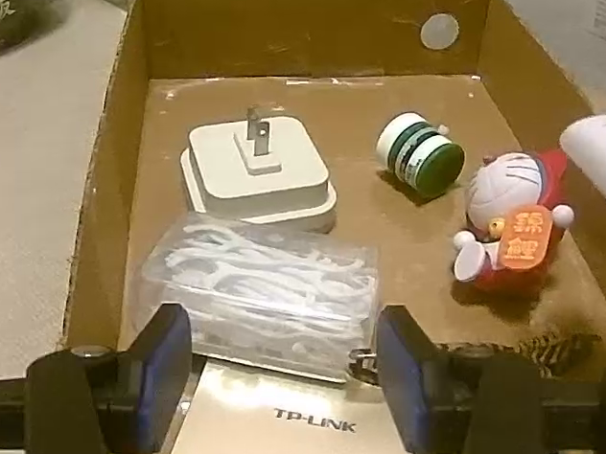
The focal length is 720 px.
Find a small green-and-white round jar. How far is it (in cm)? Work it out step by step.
Location: (419, 158)
Opposite edges: (384, 126), (451, 186)
Apparent span = sqrt((451 - 384)**2 + (186 - 126)**2) = 90 px
True span ~ 4.4 cm
Distance = focal length * true span / apparent span = 720 * 4.4 / 90 = 35.2 cm
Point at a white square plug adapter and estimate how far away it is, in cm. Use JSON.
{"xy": [261, 172], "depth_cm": 30.9}
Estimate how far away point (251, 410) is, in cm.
23.2
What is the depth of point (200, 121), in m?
0.389
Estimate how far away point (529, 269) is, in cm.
26.1
